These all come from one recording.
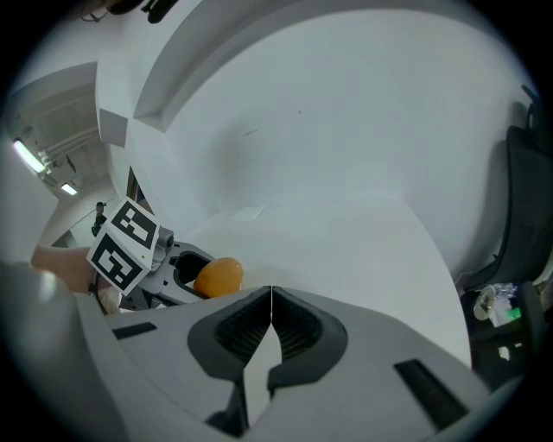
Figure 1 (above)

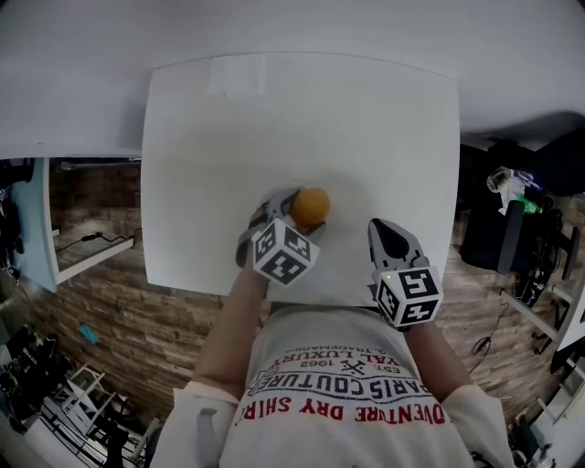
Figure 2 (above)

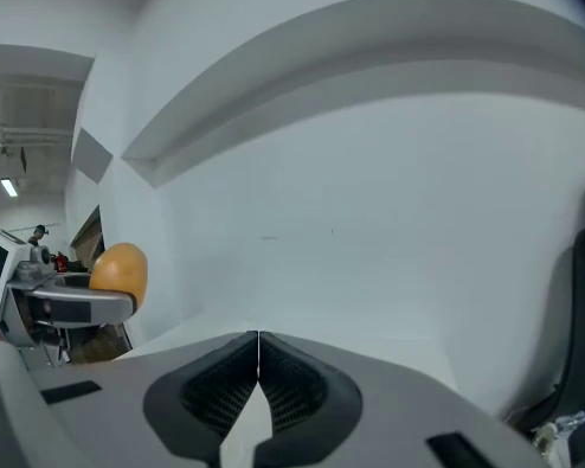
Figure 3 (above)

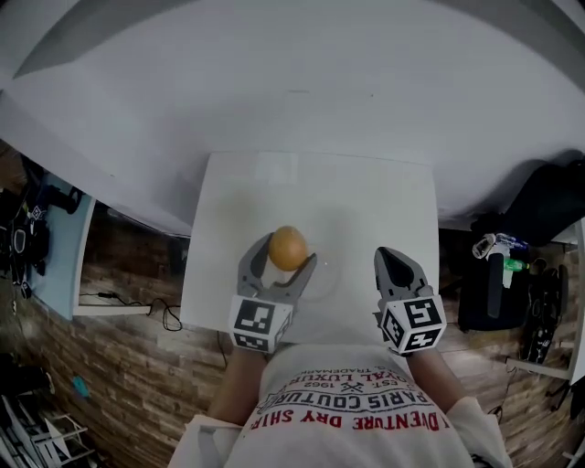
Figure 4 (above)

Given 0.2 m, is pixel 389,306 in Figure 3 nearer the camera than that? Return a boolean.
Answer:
False
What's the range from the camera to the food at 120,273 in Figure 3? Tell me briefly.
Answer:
I'd estimate 0.120 m.
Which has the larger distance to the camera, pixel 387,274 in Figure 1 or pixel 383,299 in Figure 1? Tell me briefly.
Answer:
The more distant is pixel 387,274 in Figure 1.
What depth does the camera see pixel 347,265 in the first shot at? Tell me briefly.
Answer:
I'd say 0.202 m.
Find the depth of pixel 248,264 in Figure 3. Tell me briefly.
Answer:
Close to 0.521 m.
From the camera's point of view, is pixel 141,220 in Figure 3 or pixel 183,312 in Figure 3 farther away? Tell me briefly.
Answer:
Pixel 183,312 in Figure 3 is deeper.
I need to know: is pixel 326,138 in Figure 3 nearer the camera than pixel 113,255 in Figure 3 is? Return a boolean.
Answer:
False
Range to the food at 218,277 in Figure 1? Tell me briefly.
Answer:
Its depth is about 0.167 m.
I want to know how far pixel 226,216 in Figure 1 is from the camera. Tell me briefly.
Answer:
It's about 0.581 m away.
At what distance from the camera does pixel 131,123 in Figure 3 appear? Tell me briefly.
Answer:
Pixel 131,123 in Figure 3 sits about 0.461 m away.
